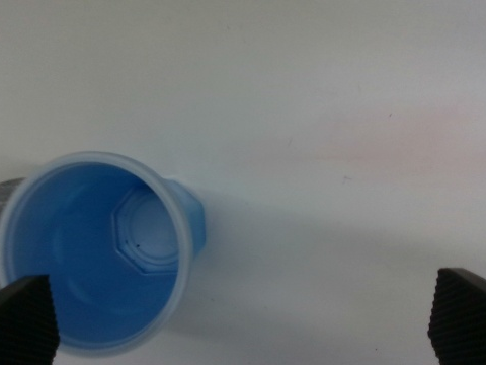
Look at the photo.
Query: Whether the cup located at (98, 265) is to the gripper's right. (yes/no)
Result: no
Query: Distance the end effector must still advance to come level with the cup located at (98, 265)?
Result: 3.8 inches along the approach axis.
